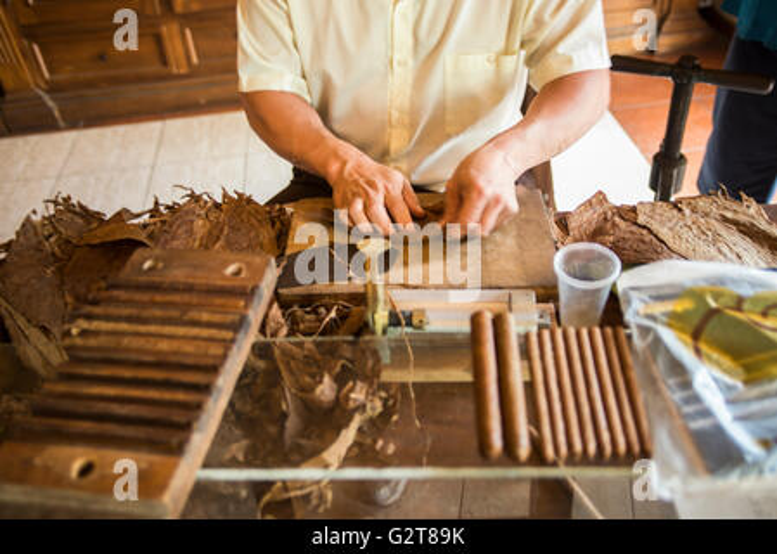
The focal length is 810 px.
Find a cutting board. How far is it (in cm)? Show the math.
Position in the image: (497, 251)
Edge pixels: (286, 248), (552, 251)
Apparent size = √((552 − 286)² + (251 − 248)²) = 266 px
Real size ≈ 34.5 cm
Depth = focal length × real size / apparent size = 810 × 34.5 / 266 = 105.1 cm
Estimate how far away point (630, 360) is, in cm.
79.6
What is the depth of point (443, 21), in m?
1.307
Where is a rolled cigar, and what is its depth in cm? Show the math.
Position in the image: (511, 390)
Edge pixels: (502, 312), (520, 461)
Apparent size = √((520 − 502)² + (461 − 312)²) = 150 px
Real size ≈ 14.0 cm
Depth = focal length × real size / apparent size = 810 × 14.0 / 150 = 75.6 cm
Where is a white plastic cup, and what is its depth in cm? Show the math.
Position in the image: (584, 283)
Edge pixels: (577, 326), (590, 243)
Apparent size = √((590 − 577)² + (326 − 243)²) = 84 px
Real size ≈ 9.7 cm
Depth = focal length × real size / apparent size = 810 × 9.7 / 84 = 93.5 cm
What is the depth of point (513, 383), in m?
0.766
